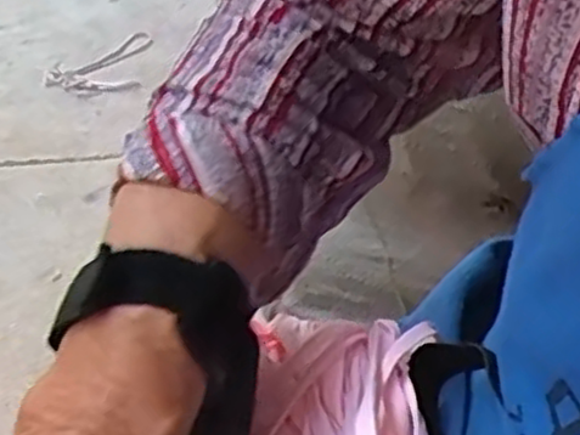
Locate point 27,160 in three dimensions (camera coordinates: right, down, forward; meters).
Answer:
(-0.425, -0.091, 1.367)

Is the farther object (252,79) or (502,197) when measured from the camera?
(502,197)

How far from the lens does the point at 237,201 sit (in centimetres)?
28.1

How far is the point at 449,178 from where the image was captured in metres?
0.694

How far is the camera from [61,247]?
1.166 metres

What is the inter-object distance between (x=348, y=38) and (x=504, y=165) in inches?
15.94

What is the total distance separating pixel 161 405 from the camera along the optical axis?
0.778ft

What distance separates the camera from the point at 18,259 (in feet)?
3.777

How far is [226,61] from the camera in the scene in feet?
1.004

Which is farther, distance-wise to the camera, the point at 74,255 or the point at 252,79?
the point at 74,255

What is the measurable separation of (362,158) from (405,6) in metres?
0.065

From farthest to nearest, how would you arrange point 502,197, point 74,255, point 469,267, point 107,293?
point 74,255, point 502,197, point 469,267, point 107,293

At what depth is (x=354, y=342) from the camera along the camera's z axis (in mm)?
351

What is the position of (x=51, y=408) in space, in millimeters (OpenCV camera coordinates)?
(-69, 55, 242)

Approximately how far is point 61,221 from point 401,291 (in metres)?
0.626

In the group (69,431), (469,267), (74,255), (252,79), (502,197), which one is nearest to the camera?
(69,431)

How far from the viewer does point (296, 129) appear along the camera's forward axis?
0.302 m

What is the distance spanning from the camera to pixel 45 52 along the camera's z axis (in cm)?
167.5

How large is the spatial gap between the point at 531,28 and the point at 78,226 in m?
1.037

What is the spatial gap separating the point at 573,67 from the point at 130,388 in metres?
0.156

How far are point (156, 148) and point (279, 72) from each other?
2.08 inches

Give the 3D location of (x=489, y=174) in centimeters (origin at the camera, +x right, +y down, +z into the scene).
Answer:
(16.3, -3.5, 68.6)

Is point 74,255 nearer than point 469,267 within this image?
No
